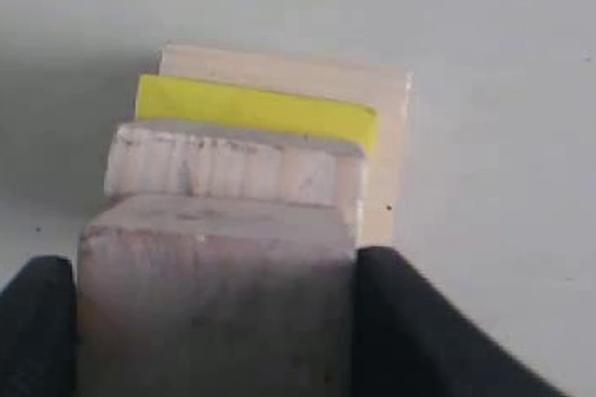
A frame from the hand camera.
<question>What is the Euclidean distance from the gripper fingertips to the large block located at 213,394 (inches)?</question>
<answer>0.6 inches</answer>
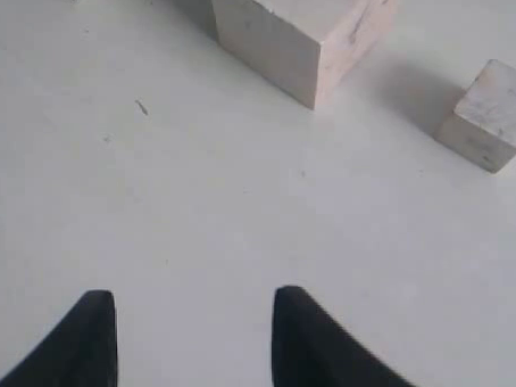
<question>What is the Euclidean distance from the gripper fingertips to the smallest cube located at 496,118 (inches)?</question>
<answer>9.6 inches</answer>
